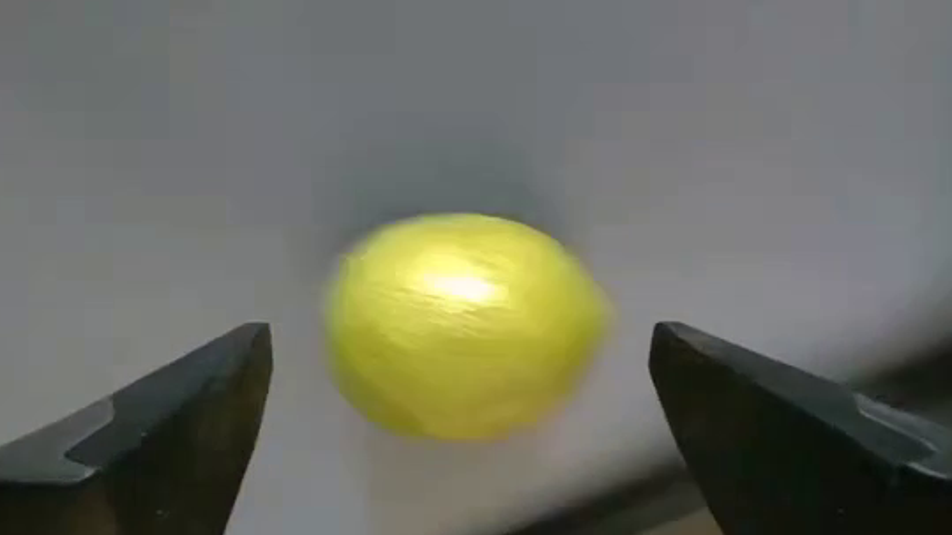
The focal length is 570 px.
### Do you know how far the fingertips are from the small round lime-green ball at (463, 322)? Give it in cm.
0.8 cm

